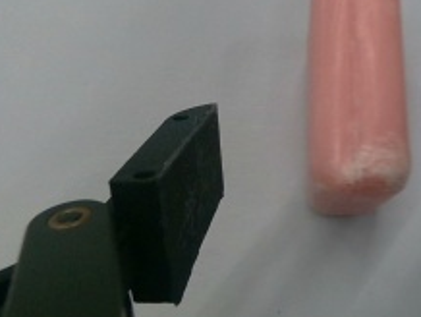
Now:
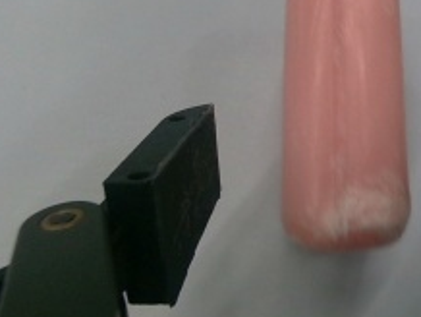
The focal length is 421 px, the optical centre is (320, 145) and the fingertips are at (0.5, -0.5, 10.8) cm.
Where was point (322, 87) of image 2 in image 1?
[341, 70]
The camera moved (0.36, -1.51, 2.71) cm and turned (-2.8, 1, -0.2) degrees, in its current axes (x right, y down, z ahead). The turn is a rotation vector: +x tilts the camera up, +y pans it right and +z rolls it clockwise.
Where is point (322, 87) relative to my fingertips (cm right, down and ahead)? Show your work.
In image 1: (341, 70)
Lens distortion: small
Without the rotation = (341, 70) rotated by (2.8, -1, 0.2) degrees = (334, 49)
Parallax in y = 49 - 87 = -38 px
Pixels from centre = 49 - 145 = -96 px
Depth = (focal length * move down - pixels from centre * move ahead) / parallax = (421 * (-1.51) - (-96) * 2.71) / (-38) = (-635.71 - (-260.16)) / (-38) = -375.55 / (-38) = 9.9 cm
Right of the camera = (x - centre x) * depth / focal length = (322 - 320) * 9.9 / 421 = 0.0 cm
Down from the camera = (y - centre y) * depth / focal length = (87 - 145) * 9.9 / 421 = -1.4 cm
From the fingertips = (right, down, depth) - fingertips = (0.0, -1.4, 9.9) - (0.5, -0.5, 10.8) = (-0.5, -0.9, -0.9) cm
Between the fingers? maybe
